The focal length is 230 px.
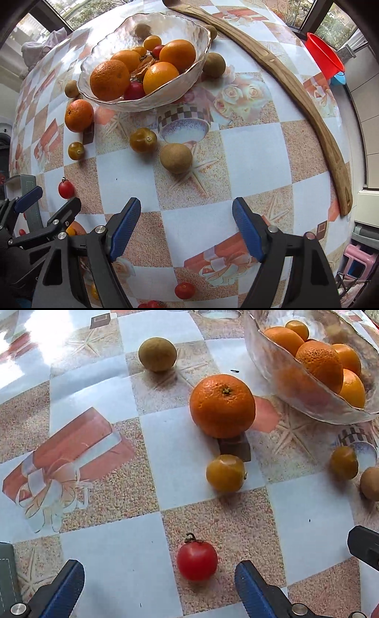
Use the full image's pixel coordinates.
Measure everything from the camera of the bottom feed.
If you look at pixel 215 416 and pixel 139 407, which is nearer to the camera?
pixel 215 416

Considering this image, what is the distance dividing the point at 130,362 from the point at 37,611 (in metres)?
0.170

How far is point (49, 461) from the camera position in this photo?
0.438 ft

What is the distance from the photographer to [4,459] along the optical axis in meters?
0.133

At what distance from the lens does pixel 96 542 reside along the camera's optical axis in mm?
119

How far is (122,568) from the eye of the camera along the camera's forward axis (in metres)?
0.115

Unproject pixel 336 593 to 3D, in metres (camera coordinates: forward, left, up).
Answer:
(0.113, -0.105, -0.081)

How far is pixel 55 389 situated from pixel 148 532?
5.26 inches

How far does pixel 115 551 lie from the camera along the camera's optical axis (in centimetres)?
11.8

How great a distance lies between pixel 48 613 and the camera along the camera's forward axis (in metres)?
0.056

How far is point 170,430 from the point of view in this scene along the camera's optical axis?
0.468 ft

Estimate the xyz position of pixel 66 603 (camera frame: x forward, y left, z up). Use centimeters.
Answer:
(7.2, 5.1, -5.8)

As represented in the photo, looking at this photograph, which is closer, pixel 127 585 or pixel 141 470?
pixel 127 585

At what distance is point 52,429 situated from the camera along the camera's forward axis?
0.463ft

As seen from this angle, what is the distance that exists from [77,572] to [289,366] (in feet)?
0.504

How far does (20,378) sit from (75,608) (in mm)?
201

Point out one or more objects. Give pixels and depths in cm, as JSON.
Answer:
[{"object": "red tomato", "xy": [197, 558], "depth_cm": 10.3}]
